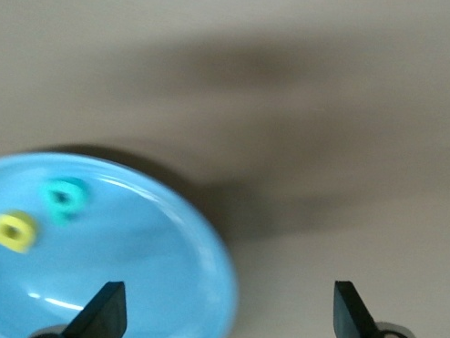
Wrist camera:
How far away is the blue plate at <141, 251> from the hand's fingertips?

Approx. 10.1 cm

